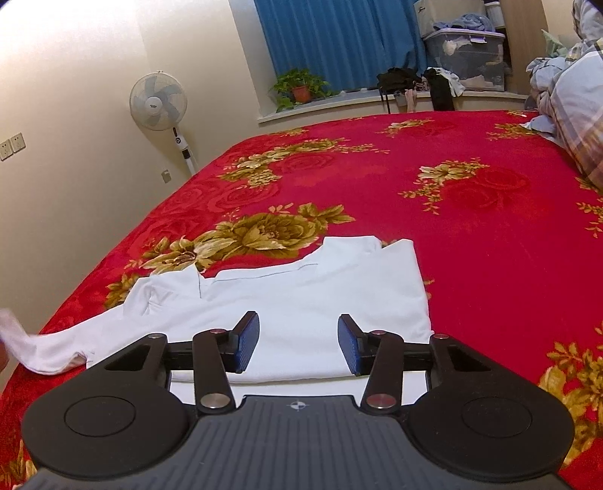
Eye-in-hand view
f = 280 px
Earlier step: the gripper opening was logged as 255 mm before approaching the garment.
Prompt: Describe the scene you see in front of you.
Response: A white long-sleeved garment lies on a bed covered with a red fabric patterned with gold flowers, just beyond the two gripper jaws. Behind the bed there is a fan by the wall, a blue curtain, and a ledge holding a potted plant and a clear storage bin. More fabric, some of it plaid, is piled at the right edge.

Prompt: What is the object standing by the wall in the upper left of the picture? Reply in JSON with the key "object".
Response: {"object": "electric fan"}

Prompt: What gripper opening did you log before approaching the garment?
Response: The gripper opening was logged as 255 mm.

Prompt: So how far away from us is the surface at x=229, y=22 in this picture? A rough figure will do.
Response: approximately 1.4 m

Prompt: Report the depth value at the bed at x=471, y=233. A rough figure will do.
Response: approximately 0.4 m

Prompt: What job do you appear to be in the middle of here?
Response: Folding a white garment

